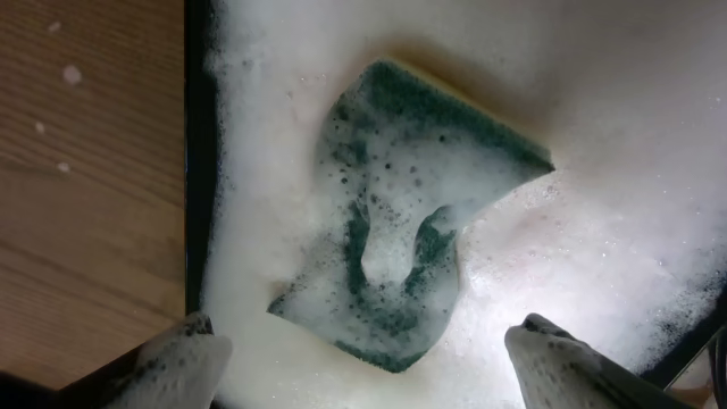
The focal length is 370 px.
Measured from the camera, pixel (459, 58) is 118 millimetres away.
The distance of pixel (448, 113) from the sponge near (420, 216) is about 38 millimetres.
From the viewpoint of this photo, the sponge near (420, 216) is 134 millimetres away.
Of pixel (448, 113) and pixel (167, 353), the one farther from the camera is pixel (448, 113).
Between pixel (272, 106) and pixel (289, 264), the one that lies farther from the camera is pixel (289, 264).
